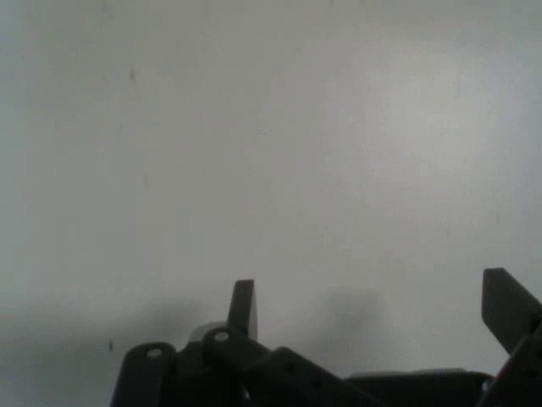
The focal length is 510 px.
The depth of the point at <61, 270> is 25.8 centimeters.
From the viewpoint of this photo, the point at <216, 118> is 26.3 centimeters away.
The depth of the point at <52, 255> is 25.8 centimeters.
